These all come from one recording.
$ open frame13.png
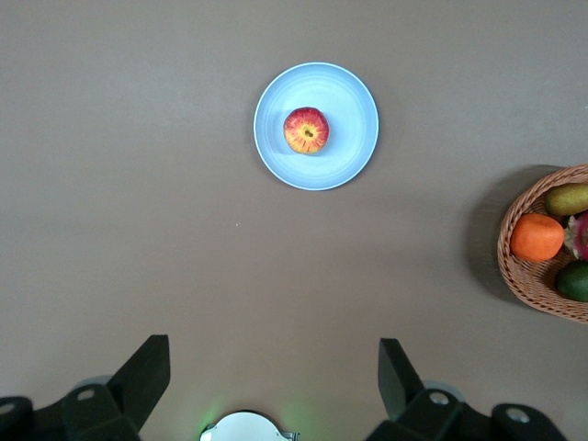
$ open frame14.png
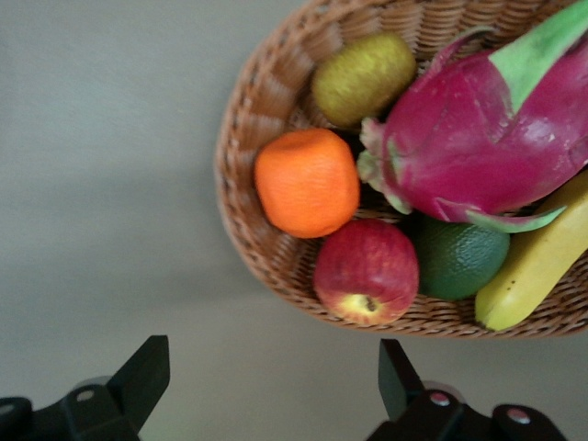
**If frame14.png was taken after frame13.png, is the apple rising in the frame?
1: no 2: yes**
1

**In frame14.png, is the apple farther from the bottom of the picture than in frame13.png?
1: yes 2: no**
2

